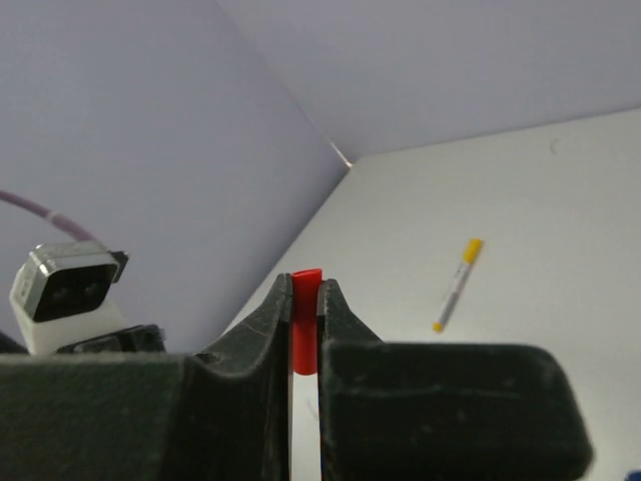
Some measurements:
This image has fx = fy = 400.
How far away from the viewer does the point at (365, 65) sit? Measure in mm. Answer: 727
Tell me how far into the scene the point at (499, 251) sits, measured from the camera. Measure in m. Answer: 0.492
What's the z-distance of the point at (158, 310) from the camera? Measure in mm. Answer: 765
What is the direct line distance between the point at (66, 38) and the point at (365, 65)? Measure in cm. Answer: 51.5
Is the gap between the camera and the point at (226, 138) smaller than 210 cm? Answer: Yep
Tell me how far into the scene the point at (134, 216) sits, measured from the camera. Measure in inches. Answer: 28.8
